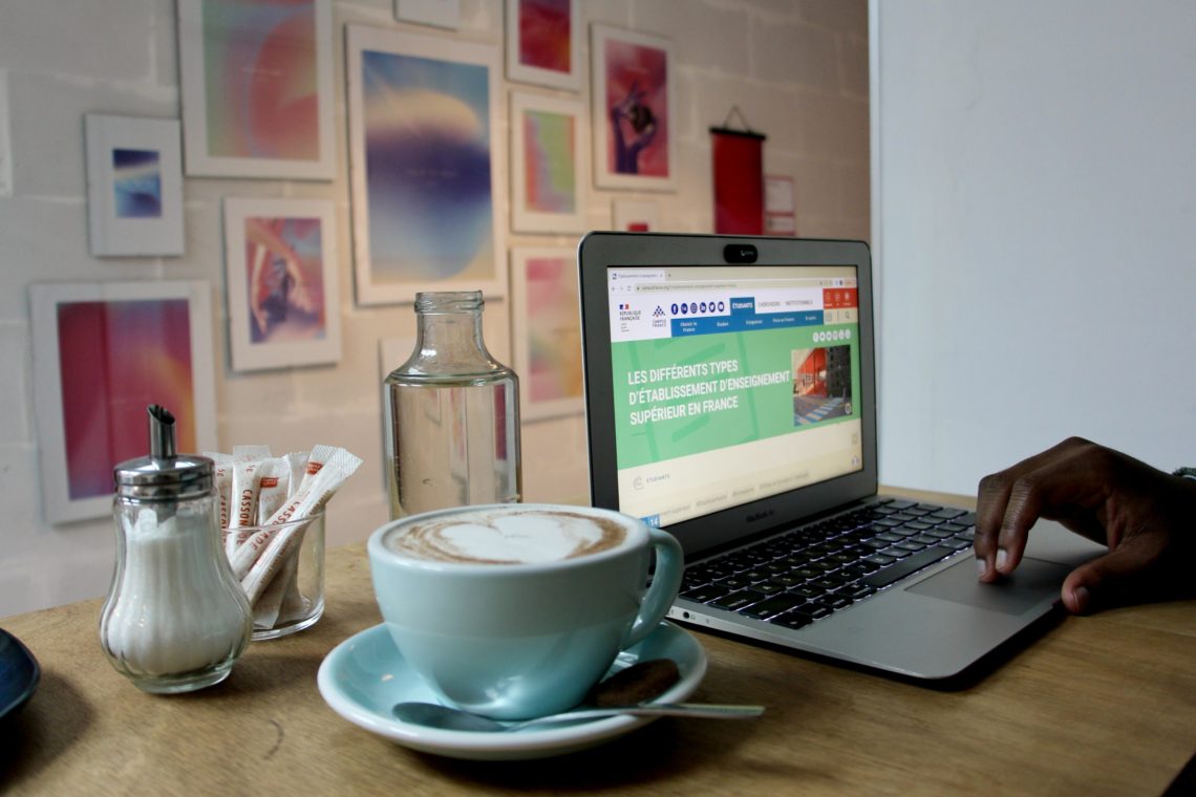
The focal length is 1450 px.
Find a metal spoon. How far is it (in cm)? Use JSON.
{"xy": [577, 713], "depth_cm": 54.8}
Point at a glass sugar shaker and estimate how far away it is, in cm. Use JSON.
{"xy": [171, 573], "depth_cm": 61.1}
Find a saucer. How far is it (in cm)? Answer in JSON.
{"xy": [392, 680], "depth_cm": 60.1}
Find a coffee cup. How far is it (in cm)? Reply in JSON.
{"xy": [520, 600], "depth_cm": 52.8}
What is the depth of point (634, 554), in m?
0.549
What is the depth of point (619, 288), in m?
0.764
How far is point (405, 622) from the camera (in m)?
0.548
